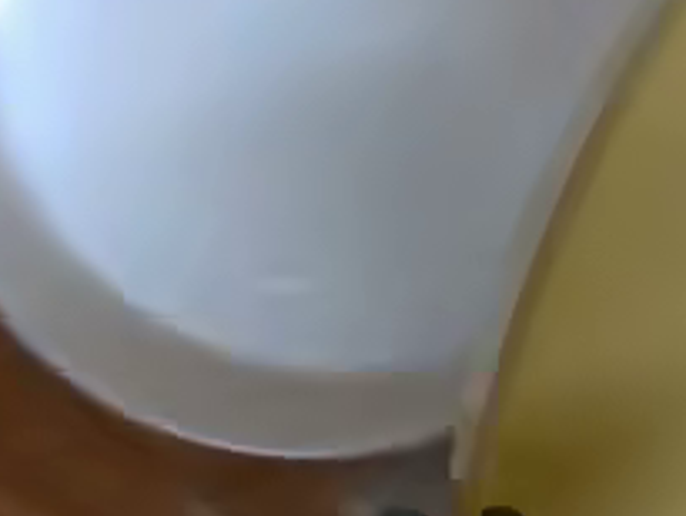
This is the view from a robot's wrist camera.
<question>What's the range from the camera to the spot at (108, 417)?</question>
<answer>29 cm</answer>
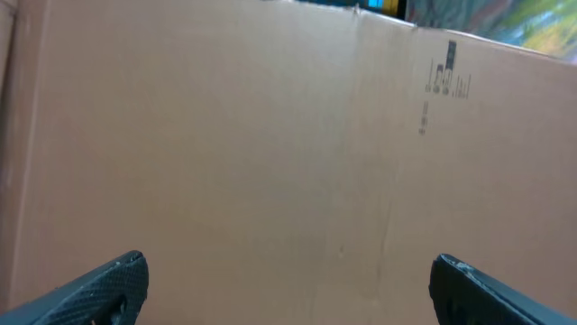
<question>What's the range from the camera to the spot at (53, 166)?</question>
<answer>60 cm</answer>
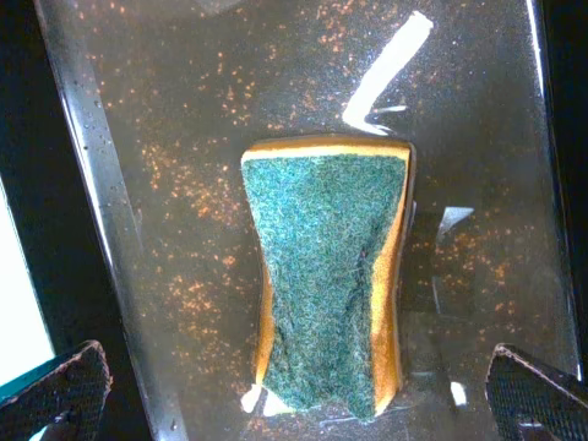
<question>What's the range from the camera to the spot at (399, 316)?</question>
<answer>15 cm</answer>
